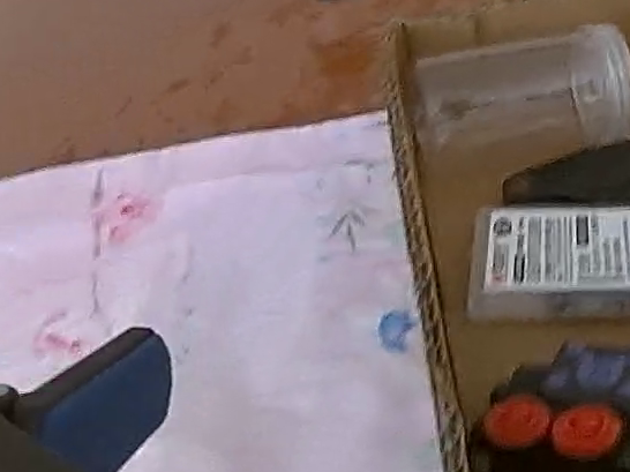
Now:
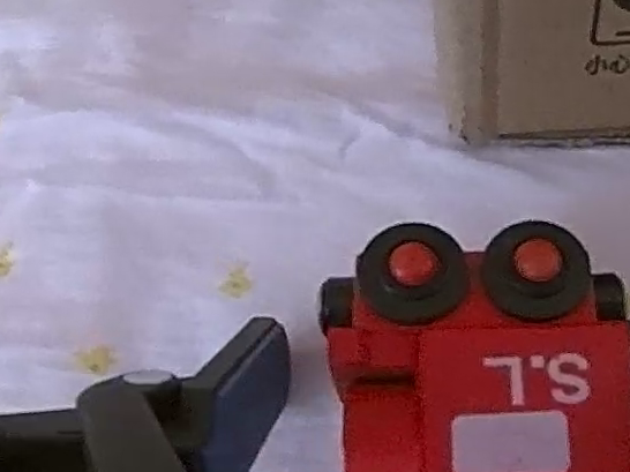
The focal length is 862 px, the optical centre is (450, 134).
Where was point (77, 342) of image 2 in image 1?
out of view
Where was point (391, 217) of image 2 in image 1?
out of view
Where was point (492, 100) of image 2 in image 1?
out of view
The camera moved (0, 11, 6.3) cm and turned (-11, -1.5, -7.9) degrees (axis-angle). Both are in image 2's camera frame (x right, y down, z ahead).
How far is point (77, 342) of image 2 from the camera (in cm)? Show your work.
In image 1: out of view, so can't triangulate
Estimated depth ≈ 15.9 cm
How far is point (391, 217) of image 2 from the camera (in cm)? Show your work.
In image 1: out of view, so can't triangulate
Estimated depth ≈ 17.9 cm
